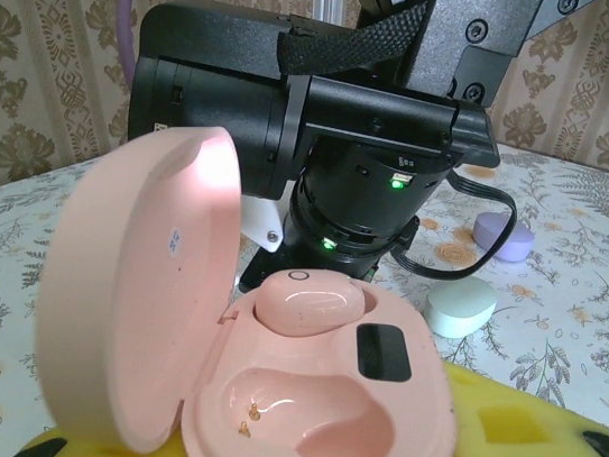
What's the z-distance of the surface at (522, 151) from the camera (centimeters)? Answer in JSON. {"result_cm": 66}
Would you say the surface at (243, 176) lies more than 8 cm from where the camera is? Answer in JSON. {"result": true}
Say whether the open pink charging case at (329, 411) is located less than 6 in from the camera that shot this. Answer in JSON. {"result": true}
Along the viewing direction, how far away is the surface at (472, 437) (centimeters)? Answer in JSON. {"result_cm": 6}
